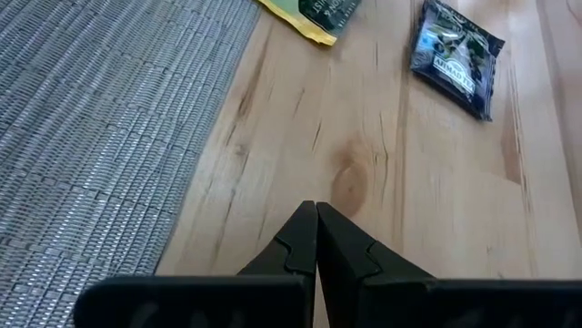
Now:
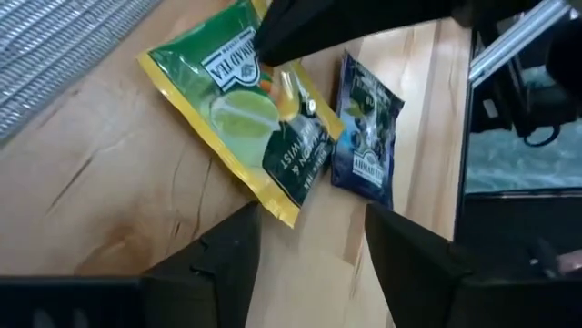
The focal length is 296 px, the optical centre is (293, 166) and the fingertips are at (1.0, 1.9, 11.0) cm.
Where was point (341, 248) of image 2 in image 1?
[501, 169]
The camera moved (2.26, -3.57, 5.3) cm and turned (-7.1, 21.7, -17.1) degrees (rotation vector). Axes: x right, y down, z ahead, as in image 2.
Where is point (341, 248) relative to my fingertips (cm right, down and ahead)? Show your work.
Same point in image 1: (501, 169)
Lens distortion: small
Corrected for the turn = (501, 169) rotated by (7.1, -21.7, 17.1) degrees = (361, 171)
Parallax in y = 171 - 248 = -77 px
Pixels from centre = 171 - 166 = 5 px
Depth = (focal length * move down - pixels from centre * move ahead) / parallax = (296 * (-3.57) - 5 * 5.3) / (-77) = (-1056.72 - 26.5) / (-77) = -1083.22 / (-77) = 14.1 cm
Right of the camera = (x - centre x) * depth / focal length = (341 - 293) * 14.1 / 296 = 2.3 cm
Down from the camera = (y - centre y) * depth / focal length = (248 - 166) * 14.1 / 296 = 3.9 cm
From the fingertips = (right, down, depth) - fingertips = (2.3, 3.9, 14.1) - (1.0, 1.9, 11.0) = (1.3, 2.0, 3.1) cm
If I closed now, would that point be between the fingertips? no
